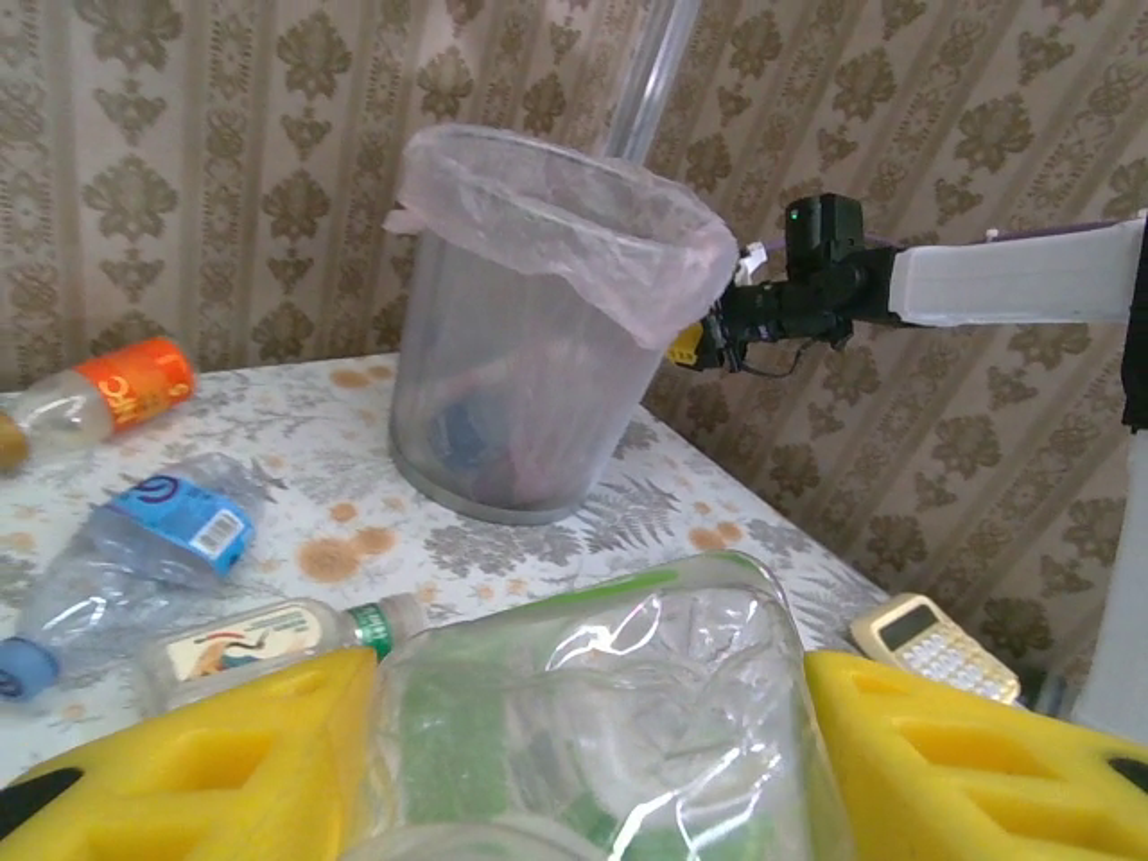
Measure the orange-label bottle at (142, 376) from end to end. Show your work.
True span ≈ 7.3 cm
Endpoints: (102, 397), (186, 355)
Apparent span = √((186 − 102)² + (397 − 355)²) = 94 px
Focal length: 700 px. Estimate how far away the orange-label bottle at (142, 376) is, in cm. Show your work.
Depth = focal length × true span ÷ apparent span = 700 × 7.3 ÷ 94 = 54.4 cm
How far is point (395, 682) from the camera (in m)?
0.081
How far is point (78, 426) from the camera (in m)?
0.519
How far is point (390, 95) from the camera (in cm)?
66.7
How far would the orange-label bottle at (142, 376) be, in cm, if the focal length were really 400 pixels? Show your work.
Depth = focal length × true span ÷ apparent span = 400 × 7.3 ÷ 94 = 31.1 cm
